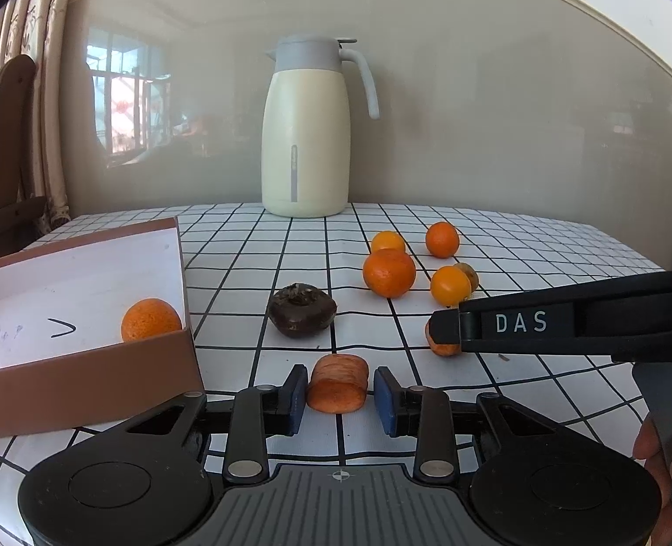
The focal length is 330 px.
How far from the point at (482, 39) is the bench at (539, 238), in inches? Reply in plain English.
Measured point to point, the bench at (539, 238) and the point at (482, 39) are 15.4 inches apart.
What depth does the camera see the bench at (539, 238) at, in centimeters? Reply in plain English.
Relative to the camera, the bench at (539, 238) sits at a depth of 43.7 centimeters.
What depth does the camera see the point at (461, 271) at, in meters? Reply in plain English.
Measured from the camera, the point at (461, 271) is 0.245 meters away.
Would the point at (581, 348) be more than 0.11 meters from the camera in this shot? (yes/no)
No
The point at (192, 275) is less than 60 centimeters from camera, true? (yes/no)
Yes
